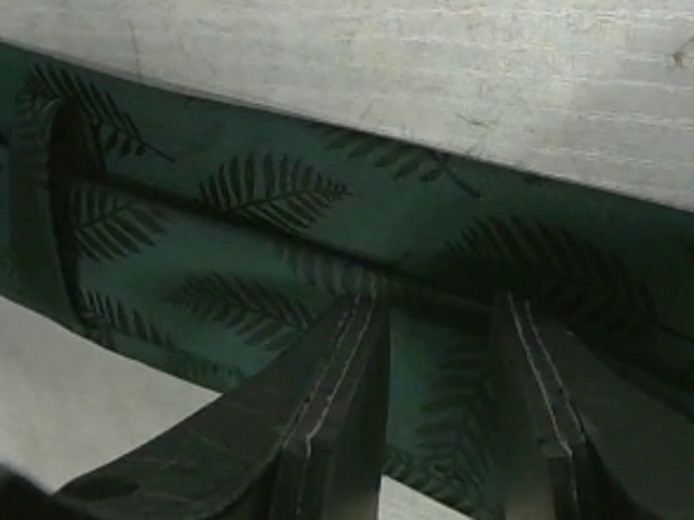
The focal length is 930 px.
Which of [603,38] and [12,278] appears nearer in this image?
[603,38]

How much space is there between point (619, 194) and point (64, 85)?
0.110m

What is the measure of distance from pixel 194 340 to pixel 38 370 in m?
0.079

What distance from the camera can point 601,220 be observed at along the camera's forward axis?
0.134 metres

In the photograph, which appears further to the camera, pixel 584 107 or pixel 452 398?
pixel 452 398

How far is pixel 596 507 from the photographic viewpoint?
6.7 centimetres

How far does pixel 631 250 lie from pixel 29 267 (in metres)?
0.128

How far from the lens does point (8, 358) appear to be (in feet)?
0.831

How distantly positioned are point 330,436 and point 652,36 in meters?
0.069

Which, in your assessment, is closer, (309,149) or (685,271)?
(685,271)

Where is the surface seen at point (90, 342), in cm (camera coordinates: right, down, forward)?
(-5.4, 1.7, 20.6)

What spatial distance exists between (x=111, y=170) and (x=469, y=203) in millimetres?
76

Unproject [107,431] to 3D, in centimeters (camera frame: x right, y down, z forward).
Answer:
(-5.9, 4.2, 24.2)

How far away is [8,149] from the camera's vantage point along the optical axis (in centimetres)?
19.4

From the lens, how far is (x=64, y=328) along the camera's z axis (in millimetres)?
212

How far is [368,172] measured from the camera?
153 millimetres

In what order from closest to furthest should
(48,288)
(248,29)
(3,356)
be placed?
(248,29) → (48,288) → (3,356)

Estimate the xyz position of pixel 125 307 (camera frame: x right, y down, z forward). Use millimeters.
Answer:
(-44, 9, 192)

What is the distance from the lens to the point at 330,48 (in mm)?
150

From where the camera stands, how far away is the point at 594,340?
14.2cm

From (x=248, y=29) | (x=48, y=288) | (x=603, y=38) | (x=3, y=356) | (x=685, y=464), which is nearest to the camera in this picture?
(x=685, y=464)

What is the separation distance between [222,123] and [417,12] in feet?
0.149

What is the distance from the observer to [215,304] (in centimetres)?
17.8
